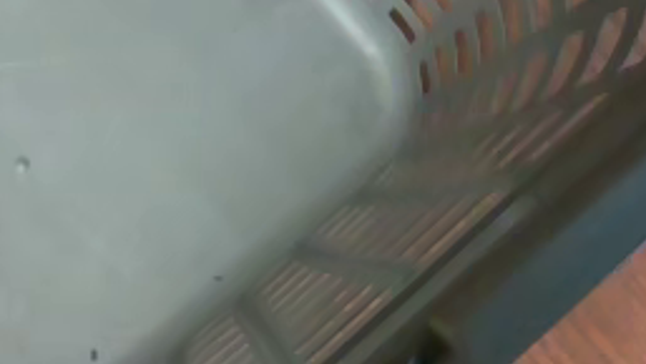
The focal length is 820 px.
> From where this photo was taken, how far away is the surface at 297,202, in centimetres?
40.9 centimetres or so.
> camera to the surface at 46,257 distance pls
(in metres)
The depth is 0.392 metres.
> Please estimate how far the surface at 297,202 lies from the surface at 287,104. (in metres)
Around 0.050 metres, point to point.
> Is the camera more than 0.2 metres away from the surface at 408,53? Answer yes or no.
yes
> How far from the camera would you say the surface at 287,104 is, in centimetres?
I'd estimate 41.6 centimetres.
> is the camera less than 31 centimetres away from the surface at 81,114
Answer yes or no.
no
